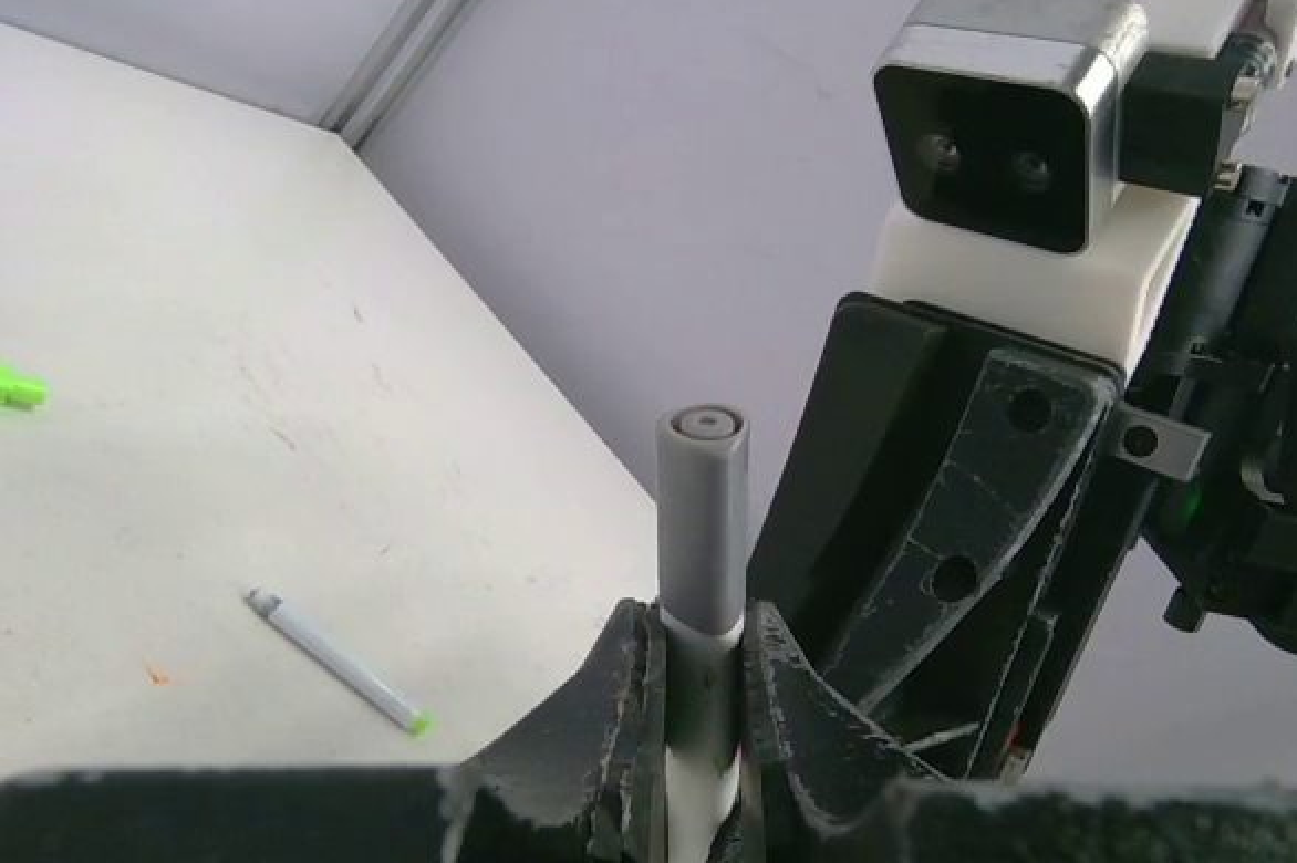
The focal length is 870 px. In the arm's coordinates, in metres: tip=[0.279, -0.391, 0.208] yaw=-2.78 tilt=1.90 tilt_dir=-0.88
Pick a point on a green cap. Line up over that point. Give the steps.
Green cap: pixel (23, 392)
Spot straight below the gripper: below the image
Error right in the image ≈ -0.172 m
Error up in the image ≈ 0.156 m
Image right, in the arm's axes = (cos(yaw), sin(yaw)) = (cos(-2.78), sin(-2.78)) = (-0.935, -0.354)
Image up, in the arm's axes = (-sin(yaw), cos(yaw)) = (0.354, -0.935)
Move = error right × image right + error up × image up = -0.172 × (-0.935, -0.354) + 0.156 × (0.354, -0.935) = (0.216, -0.085) m
Target = tip + move = (0.279, -0.391) + (0.216, -0.085) = (0.495, -0.476) m
Distance to move = √(0.216² + (-0.085)²) = 0.232 m
Lined up already (within 0.02 m)? 0.232 ≥ 0.02, so no
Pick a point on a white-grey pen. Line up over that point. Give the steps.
White-grey pen: pixel (273, 609)
Spot straight below the gripper: below the image
Error right in the image ≈ -0.061 m
Error up in the image ≈ 0.148 m
Image right, in the arm's axes = (cos(yaw), sin(yaw)) = (cos(-2.78), sin(-2.78)) = (-0.935, -0.354)
Image up, in the arm's axes = (-sin(yaw), cos(yaw)) = (0.354, -0.935)
Move = error right × image right + error up × image up = -0.061 × (-0.935, -0.354) + 0.148 × (0.354, -0.935) = (0.109, -0.117) m
Target = tip + move = (0.279, -0.391) + (0.109, -0.117) = (0.388, -0.508) m
Distance to move = √(0.109² + (-0.117)²) = 0.160 m
Lined up already (within 0.02 m)? 0.160 ≥ 0.02, so no
